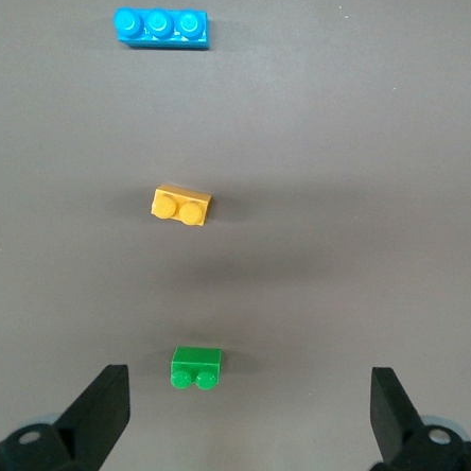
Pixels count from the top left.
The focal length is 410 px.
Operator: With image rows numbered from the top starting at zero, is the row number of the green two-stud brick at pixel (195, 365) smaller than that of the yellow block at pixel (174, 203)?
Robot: No.
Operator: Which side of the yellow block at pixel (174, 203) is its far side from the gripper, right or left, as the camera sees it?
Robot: Left.
